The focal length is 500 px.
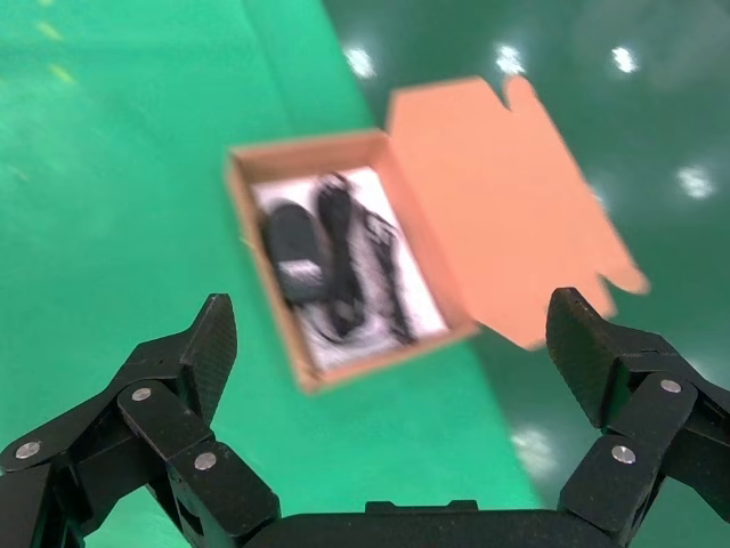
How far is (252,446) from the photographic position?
1.388 ft

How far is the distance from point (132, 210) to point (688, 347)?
62.6cm

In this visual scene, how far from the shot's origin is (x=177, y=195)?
494mm

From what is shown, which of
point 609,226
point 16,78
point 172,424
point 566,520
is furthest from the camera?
point 609,226

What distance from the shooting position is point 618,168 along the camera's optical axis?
26.01 inches

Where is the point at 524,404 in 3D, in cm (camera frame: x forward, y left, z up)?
(53.0, -17.0, -13.9)

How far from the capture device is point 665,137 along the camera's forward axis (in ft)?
2.35

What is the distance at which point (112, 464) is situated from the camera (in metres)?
0.09

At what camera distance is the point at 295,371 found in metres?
0.46

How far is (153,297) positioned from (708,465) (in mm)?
434

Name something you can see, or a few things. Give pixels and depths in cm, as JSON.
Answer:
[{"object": "box", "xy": [260, 268], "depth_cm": 49.0}]

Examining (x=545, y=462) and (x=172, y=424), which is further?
(x=545, y=462)

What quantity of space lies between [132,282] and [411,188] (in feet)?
0.97

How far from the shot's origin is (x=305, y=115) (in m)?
0.59

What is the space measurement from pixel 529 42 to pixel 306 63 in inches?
12.97

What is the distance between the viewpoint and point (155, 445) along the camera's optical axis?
0.280 ft

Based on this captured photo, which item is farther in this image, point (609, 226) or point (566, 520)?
point (609, 226)

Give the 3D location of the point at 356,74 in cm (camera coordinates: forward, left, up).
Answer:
(64.7, 1.1, 25.9)
